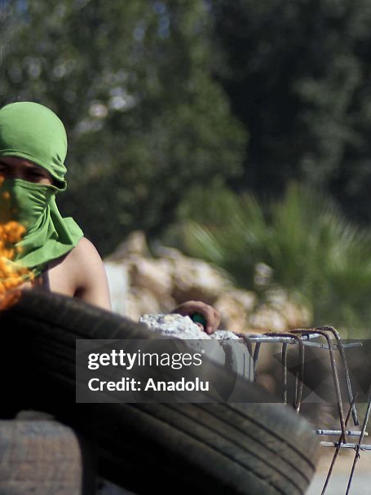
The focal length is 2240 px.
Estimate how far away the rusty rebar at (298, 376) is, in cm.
1047.7
